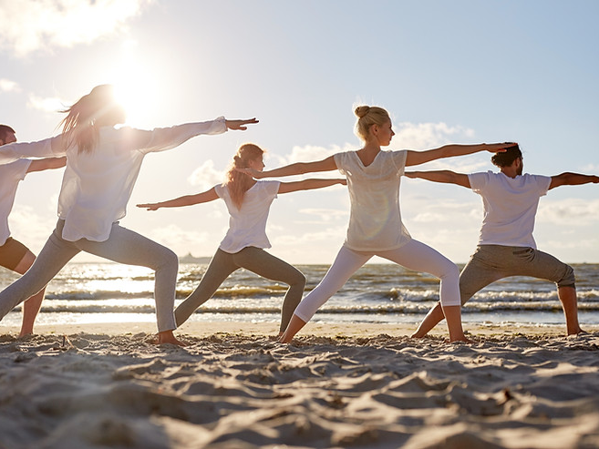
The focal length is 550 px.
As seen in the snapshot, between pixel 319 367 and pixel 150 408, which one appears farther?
pixel 319 367

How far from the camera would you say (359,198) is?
4679mm

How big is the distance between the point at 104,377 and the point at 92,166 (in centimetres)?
205

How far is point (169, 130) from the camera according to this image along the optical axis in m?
4.33

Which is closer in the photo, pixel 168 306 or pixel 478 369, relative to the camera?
pixel 478 369

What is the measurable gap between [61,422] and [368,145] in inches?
132

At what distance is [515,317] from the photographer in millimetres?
12980

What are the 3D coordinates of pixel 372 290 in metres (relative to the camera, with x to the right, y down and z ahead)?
(2.65, 2.40, 20.21)

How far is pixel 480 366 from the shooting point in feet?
11.1

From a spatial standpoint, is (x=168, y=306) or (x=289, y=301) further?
(x=289, y=301)

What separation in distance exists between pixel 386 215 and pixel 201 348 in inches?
74.9

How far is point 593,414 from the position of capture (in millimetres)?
2288

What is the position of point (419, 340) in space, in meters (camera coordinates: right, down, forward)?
(1.15, 1.11, 5.31)

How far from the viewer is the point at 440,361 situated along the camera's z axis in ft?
12.1

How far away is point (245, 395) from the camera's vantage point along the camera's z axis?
8.47ft

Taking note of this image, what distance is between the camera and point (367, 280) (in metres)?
24.4

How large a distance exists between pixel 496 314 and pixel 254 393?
12.2m

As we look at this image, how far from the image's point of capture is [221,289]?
21122 mm

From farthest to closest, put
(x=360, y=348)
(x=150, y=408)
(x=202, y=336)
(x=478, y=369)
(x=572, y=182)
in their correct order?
(x=202, y=336) → (x=572, y=182) → (x=360, y=348) → (x=478, y=369) → (x=150, y=408)

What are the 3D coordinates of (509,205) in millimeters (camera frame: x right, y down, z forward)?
(1986, -181, 5306)

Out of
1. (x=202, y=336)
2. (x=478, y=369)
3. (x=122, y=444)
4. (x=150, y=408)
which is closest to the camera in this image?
(x=122, y=444)

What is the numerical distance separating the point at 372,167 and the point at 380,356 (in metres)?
1.55

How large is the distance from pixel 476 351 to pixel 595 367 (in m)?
0.97
